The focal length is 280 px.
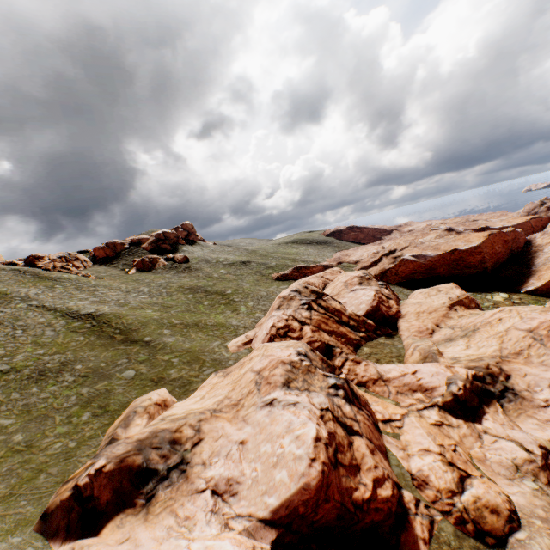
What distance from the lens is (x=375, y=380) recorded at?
1094 inches

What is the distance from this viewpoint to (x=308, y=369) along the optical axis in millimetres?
21047

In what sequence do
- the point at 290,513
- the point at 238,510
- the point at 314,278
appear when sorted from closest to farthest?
the point at 290,513
the point at 238,510
the point at 314,278

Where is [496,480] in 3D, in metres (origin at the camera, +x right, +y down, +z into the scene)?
(14.69, 13.66, 18.25)

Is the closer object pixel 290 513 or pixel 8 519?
pixel 290 513

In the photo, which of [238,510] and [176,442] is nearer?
[238,510]

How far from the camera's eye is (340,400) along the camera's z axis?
19.0 metres

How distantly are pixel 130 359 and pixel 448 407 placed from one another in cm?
3161

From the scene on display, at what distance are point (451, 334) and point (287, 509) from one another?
101 ft

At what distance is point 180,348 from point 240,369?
435 inches

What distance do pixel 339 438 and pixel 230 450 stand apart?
6.64 m

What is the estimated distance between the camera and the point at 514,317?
100 ft

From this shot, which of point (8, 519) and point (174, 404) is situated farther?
point (174, 404)

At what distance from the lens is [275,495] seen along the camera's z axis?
1349 cm

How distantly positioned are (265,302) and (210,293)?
1138 cm

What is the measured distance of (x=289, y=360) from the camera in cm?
2175

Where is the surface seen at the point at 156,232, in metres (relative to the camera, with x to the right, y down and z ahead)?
(-32.87, -11.83, 76.50)

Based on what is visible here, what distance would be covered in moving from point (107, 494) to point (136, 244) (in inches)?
2724

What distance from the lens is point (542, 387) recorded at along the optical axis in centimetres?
2375

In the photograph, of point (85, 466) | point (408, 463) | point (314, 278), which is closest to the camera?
point (85, 466)

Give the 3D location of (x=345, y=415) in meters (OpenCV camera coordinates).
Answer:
(4.71, 9.34, 18.28)

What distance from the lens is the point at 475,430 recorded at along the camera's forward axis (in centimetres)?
2167

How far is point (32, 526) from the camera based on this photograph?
1441cm
